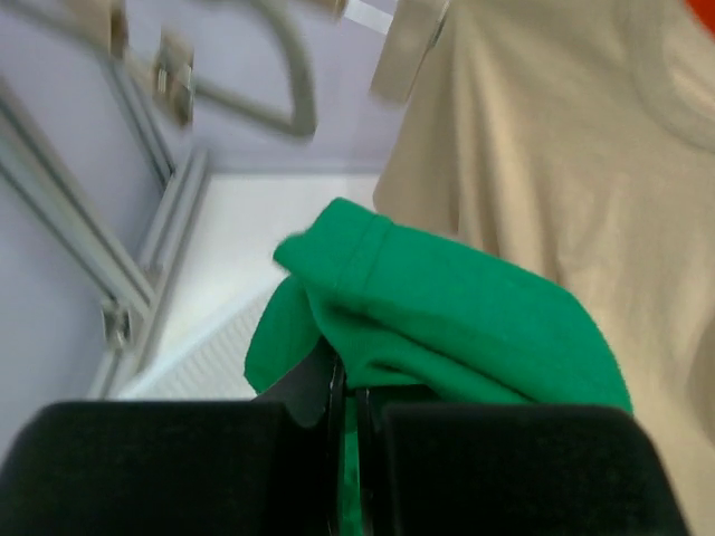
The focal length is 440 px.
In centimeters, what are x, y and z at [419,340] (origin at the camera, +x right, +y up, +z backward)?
(1.3, -1.4, -9.3)

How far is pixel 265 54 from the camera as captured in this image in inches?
23.66

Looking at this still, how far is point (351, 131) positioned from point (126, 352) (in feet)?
1.50

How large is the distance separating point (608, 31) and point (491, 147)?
10.4 centimetres

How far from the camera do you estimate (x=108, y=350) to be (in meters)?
0.48

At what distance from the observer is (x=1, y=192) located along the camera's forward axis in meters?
0.36

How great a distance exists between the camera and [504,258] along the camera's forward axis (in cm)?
38.4

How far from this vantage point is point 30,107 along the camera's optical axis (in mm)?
432

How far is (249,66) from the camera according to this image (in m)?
0.62

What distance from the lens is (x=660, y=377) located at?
1.321ft

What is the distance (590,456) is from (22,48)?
576 mm

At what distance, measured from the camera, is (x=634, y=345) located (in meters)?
0.40

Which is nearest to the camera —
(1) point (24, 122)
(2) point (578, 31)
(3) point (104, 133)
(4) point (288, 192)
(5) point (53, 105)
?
(2) point (578, 31)

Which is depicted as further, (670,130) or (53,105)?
(53,105)

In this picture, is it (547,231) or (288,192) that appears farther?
(288,192)

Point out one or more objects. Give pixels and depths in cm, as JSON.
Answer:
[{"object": "green t-shirt", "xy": [447, 313], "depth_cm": 9.2}]

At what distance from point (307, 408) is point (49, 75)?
1.836ft

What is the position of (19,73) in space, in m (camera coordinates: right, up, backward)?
(-0.330, 0.194, -0.419)
